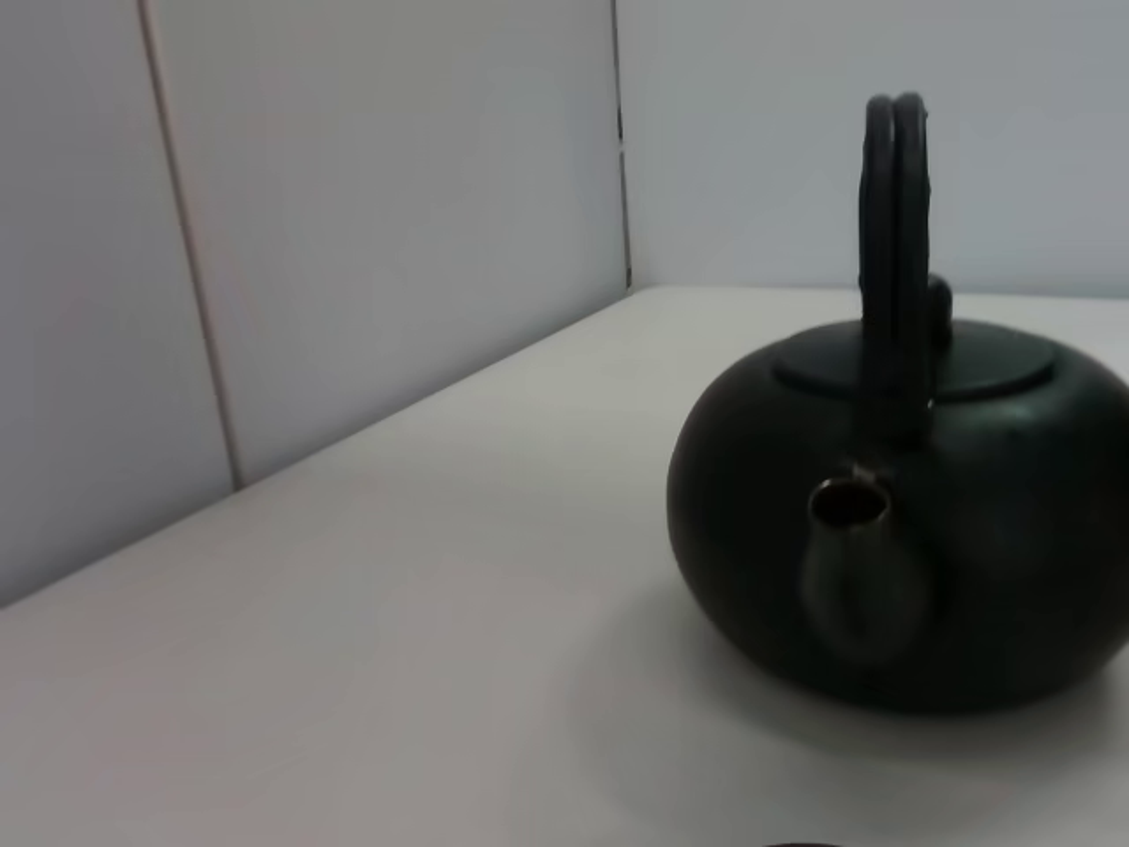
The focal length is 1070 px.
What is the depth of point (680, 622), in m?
0.34
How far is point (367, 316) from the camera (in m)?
0.56
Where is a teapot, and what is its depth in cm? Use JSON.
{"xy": [918, 547], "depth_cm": 24.8}
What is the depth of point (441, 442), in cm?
52.6
